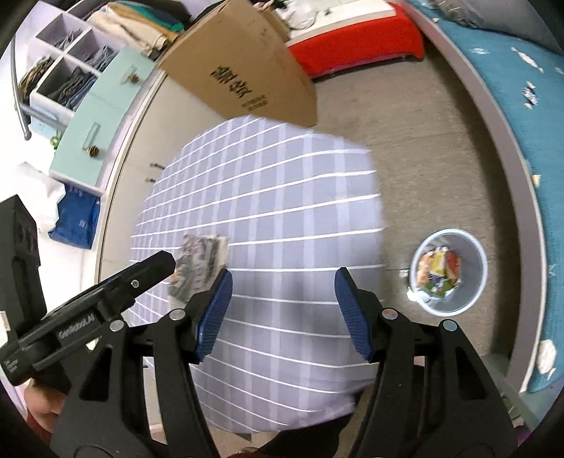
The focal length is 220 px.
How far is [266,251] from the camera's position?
251 mm

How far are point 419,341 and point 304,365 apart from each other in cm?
16.9

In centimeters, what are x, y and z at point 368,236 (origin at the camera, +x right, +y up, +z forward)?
(8.0, -1.8, 19.3)

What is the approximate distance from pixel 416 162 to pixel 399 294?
22.74 inches

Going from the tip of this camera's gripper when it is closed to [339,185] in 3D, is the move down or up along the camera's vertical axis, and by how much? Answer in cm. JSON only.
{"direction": "up", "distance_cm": 7.0}

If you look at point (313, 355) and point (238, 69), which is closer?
point (313, 355)

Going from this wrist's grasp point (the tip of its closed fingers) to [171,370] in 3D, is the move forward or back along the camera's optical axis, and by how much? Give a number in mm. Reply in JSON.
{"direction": "back", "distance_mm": 82}

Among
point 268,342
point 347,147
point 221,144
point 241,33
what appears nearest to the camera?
point 268,342

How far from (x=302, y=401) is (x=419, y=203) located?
86.0cm

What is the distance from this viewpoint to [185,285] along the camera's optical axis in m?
0.28

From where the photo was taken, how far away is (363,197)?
206 millimetres

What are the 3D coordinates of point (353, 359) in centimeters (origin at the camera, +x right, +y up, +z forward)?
(6.7, -13.7, 16.8)

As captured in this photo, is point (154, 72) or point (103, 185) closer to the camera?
point (103, 185)

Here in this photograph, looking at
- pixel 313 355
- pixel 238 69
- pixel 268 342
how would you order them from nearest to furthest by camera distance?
pixel 313 355
pixel 268 342
pixel 238 69

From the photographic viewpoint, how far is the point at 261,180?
28.5 cm

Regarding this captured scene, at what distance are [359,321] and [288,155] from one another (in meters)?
0.23

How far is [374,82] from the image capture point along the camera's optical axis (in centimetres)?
103.4

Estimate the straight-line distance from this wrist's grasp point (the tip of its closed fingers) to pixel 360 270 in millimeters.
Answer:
93

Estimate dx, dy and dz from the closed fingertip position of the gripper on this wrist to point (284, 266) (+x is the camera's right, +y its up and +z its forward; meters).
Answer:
(0.000, -0.017, 0.103)

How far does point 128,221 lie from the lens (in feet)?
2.20

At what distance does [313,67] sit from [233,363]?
144.0 centimetres

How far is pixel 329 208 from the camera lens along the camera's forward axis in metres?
0.22

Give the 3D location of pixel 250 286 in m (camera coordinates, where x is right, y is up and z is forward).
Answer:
(-0.040, -0.083, 0.250)

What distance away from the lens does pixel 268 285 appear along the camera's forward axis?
23.7 cm

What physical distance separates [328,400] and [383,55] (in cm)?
149.7

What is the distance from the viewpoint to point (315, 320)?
197 millimetres

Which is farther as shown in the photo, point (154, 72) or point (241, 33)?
point (154, 72)
